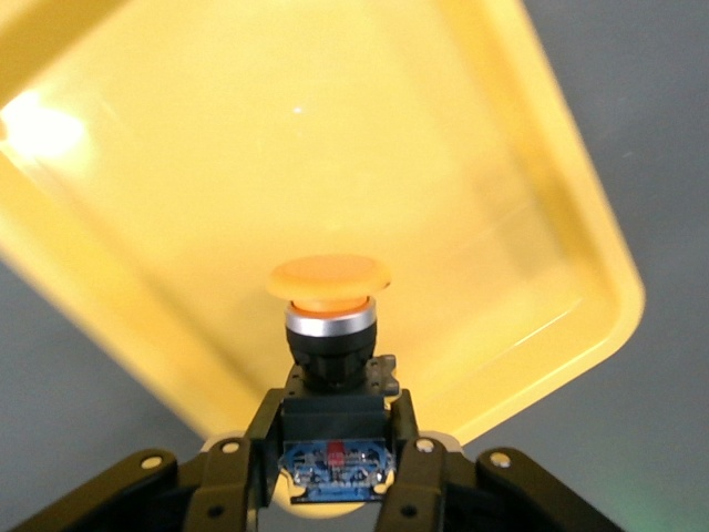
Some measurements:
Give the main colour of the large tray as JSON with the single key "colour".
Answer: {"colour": "yellow"}
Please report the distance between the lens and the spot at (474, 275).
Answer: 0.270 m
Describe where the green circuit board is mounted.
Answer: The circuit board is blue, not green, and it sits between the black parts at the bottom of the photo.
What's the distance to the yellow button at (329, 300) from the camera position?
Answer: 0.137 m
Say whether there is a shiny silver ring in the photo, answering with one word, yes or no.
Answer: Yes
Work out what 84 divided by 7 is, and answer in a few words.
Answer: It is 12
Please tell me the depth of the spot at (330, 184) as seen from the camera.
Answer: 0.240 m
